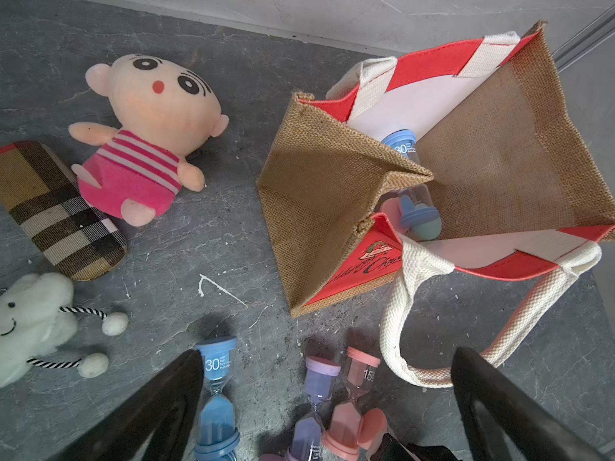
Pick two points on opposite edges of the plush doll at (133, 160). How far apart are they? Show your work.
Physical size ≈ 17.1 cm
Edge pixels: (113, 216), (171, 61)
Size in pixels = √((171 - 113)² + (216 - 61)²) = 165 px
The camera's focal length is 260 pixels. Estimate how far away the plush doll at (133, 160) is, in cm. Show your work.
Depth = focal length · physical size / size in pixels = 260 · 17.1 / 165 = 26.9 cm
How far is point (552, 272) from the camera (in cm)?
18.9
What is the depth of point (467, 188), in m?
0.318
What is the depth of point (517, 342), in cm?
20.7
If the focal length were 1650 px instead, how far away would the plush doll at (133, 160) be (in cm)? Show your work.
Depth = focal length · physical size / size in pixels = 1650 · 17.1 / 165 = 171.0 cm
